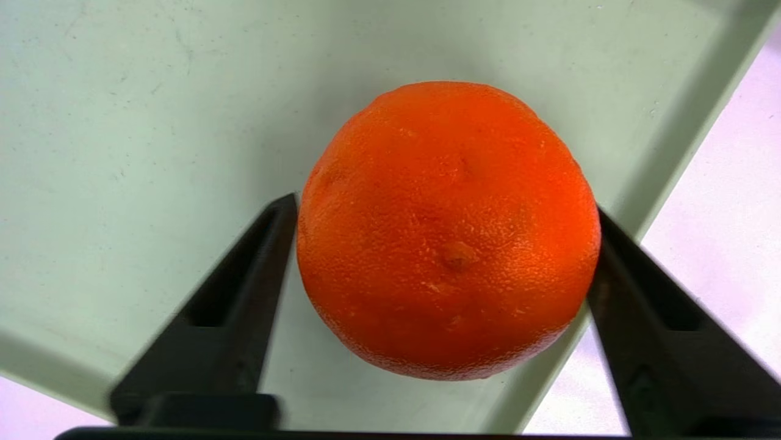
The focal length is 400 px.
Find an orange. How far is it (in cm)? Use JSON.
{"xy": [448, 245], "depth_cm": 6.6}
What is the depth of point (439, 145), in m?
0.069
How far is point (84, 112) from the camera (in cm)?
14.4
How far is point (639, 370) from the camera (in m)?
0.076
